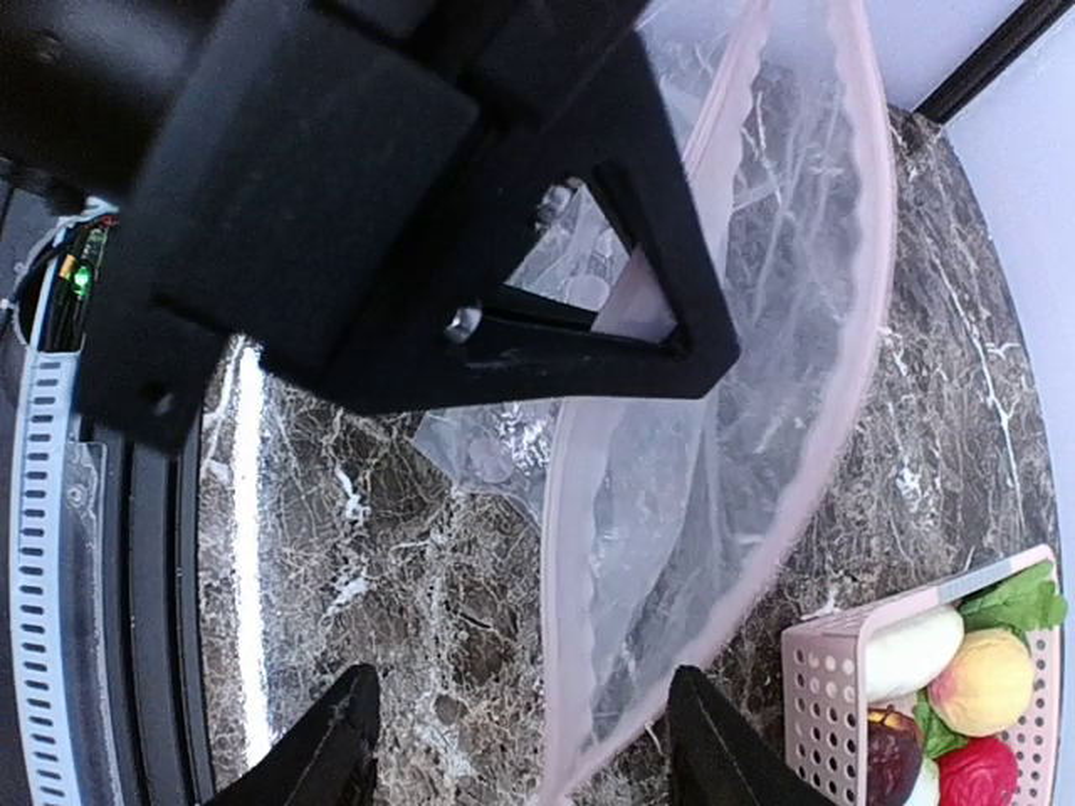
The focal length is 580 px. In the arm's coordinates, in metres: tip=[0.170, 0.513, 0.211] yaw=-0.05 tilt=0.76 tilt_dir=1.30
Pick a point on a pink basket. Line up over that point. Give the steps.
Pink basket: pixel (823, 650)
Spot straight below the gripper: (447, 616)
Offset right in the picture ≈ 0.191 m
Offset up in the picture ≈ -0.028 m
Picture right, in the arm's axes = (cos(yaw), sin(yaw)) = (cos(-0.05), sin(-0.05)) = (0.999, -0.050)
Picture up, in the arm's axes = (-sin(yaw), cos(yaw)) = (0.050, 0.999)
Move = offset right × picture right + offset up × picture up = 0.191 × (0.999, -0.050) + (-0.028) × (0.050, 0.999) = (0.189, -0.038) m
Target = tip + move = (0.170, 0.513) + (0.189, -0.038) = (0.359, 0.475) m
Distance to move = √(0.189² + (-0.038)²) = 0.193 m
Lined up to begin with (within 0.02 m)? 0.193 ≥ 0.02, so no
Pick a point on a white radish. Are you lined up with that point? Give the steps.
White radish: pixel (909, 654)
Spot straight below the gripper: (447, 616)
Offset right in the picture ≈ 0.257 m
Offset up in the picture ≈ -0.041 m
Picture right, in the arm's axes = (cos(yaw), sin(yaw)) = (cos(-0.05), sin(-0.05)) = (0.999, -0.050)
Picture up, in the arm's axes = (-sin(yaw), cos(yaw)) = (0.050, 0.999)
Move = offset right × picture right + offset up × picture up = 0.257 × (0.999, -0.050) + (-0.041) × (0.050, 0.999) = (0.255, -0.054) m
Target = tip + move = (0.170, 0.513) + (0.255, -0.054) = (0.425, 0.459) m
Distance to move = √(0.255² + (-0.054)²) = 0.261 m
Lined up (within 0.02 m)? 0.261 ≥ 0.02, so no
